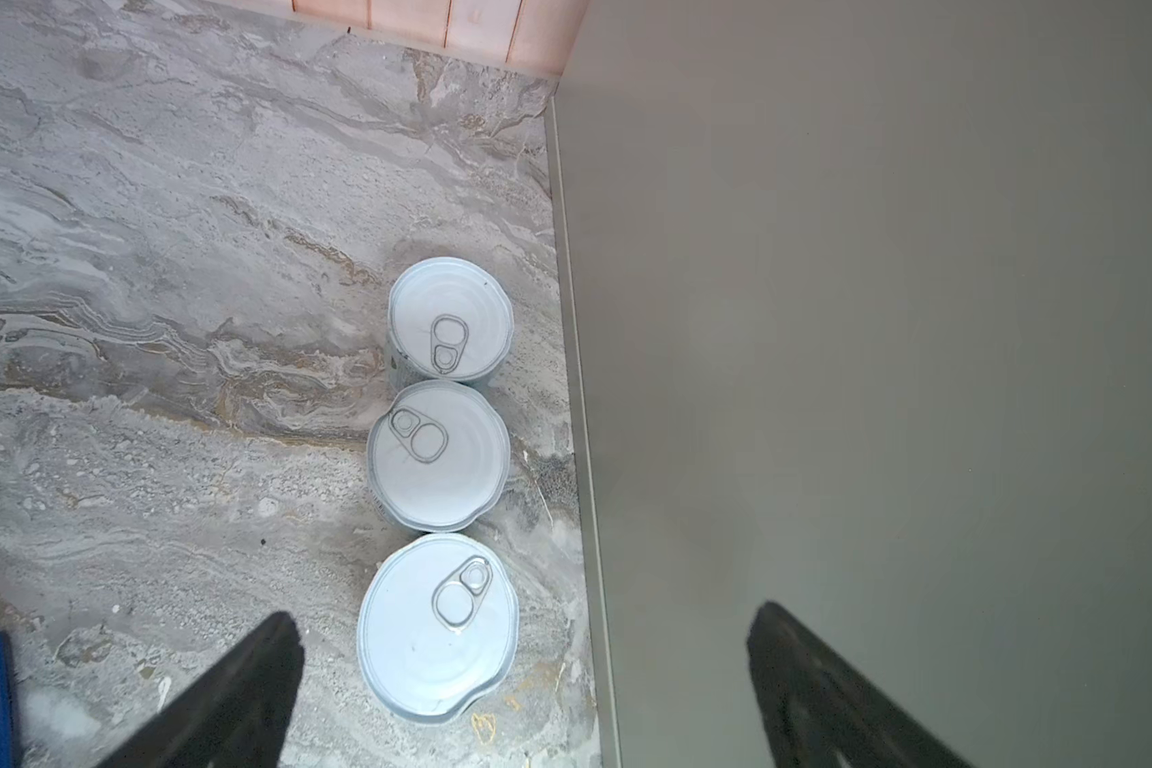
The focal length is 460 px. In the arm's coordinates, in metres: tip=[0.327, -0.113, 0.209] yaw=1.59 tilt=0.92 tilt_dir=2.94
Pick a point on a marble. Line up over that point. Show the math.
Marble: pixel (319, 475)
Spot straight below the gripper: (439, 613)
Gap right in the picture ≈ -0.070 m
Gap up in the picture ≈ 0.069 m
Picture right, in the arm's axes = (cos(yaw), sin(yaw)) = (cos(1.59), sin(1.59)) = (-0.019, 1.000)
Picture up, in the arm's axes = (-sin(yaw), cos(yaw)) = (-1.000, -0.019)
Move = gap right × picture right + gap up × picture up = -0.070 × (-0.019, 1.000) + 0.069 × (-1.000, -0.019) = (-0.068, -0.071) m
Goal = tip + move = (0.327, -0.113) + (-0.068, -0.071) = (0.259, -0.184) m
Length of the move = √((-0.068)² + (-0.071)²) = 0.098 m
Lined up before the move (within 0.02 m)? 0.098 ≥ 0.02, so no
